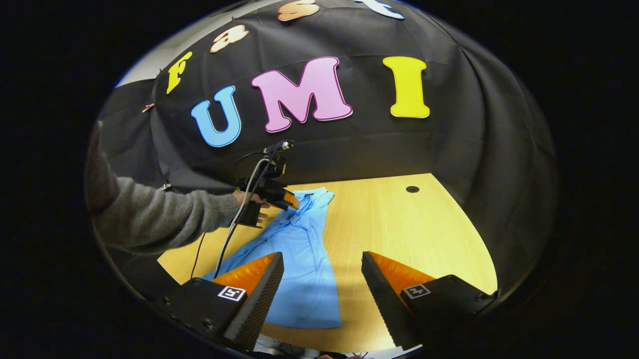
From this vantage point, how far off is point (x=282, y=85)? Report lengths in cm. A rough figure will do. Leave out the unit. Answer: 49
Estimate how far point (x=406, y=247) lies from point (x=351, y=286) in the physical scene. Report lengths in cm. A rough figure will do. Leave out the unit. Answer: 17
Which object has the greater depth, point (x=216, y=165) or point (x=377, y=251)? Answer: point (x=216, y=165)
I need to know if point (x=351, y=286) is closer than 11 cm to the camera. Answer: nope
Which one is less deep in the scene, point (x=228, y=103) or point (x=406, y=247)? Answer: point (x=406, y=247)
